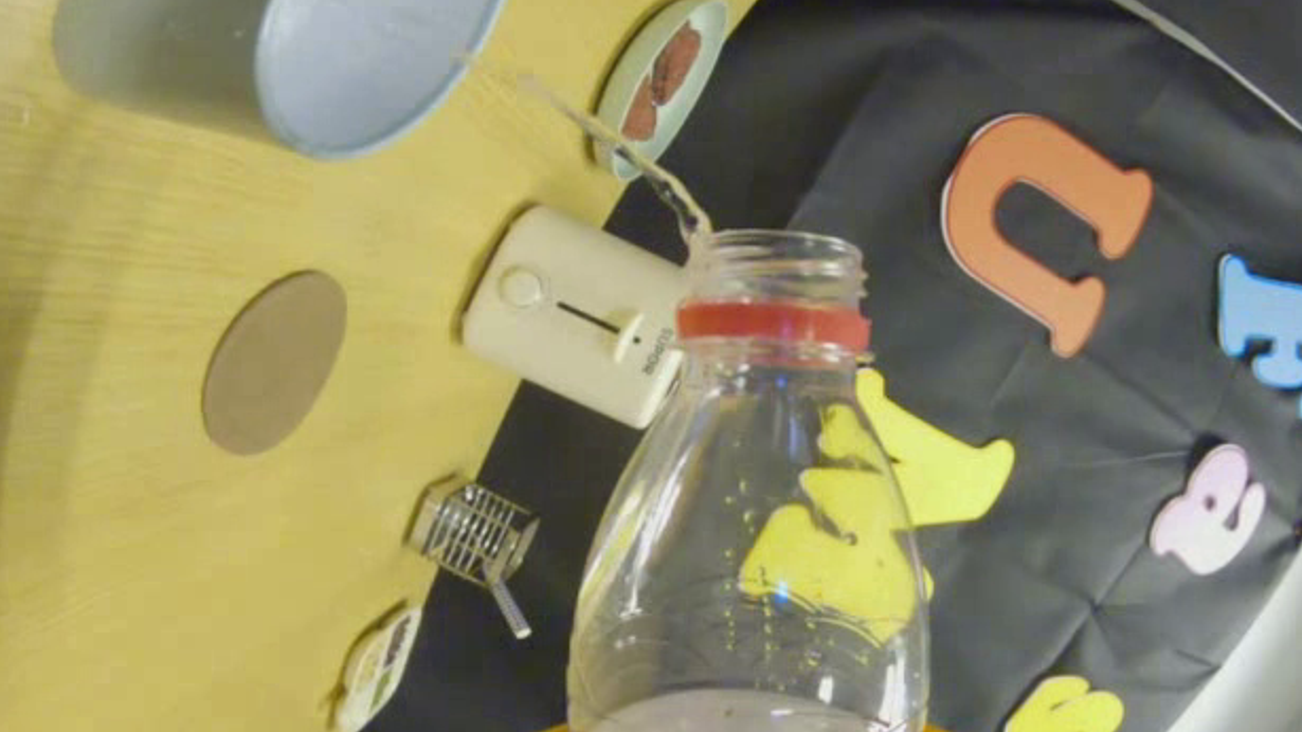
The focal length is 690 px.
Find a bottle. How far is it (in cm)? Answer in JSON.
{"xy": [752, 591], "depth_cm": 9.7}
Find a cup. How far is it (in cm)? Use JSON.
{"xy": [282, 9], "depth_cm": 9.4}
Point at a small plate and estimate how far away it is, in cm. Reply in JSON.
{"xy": [695, 13], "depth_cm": 46.8}
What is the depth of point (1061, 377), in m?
0.890
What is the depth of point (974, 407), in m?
0.889
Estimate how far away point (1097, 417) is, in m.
0.911
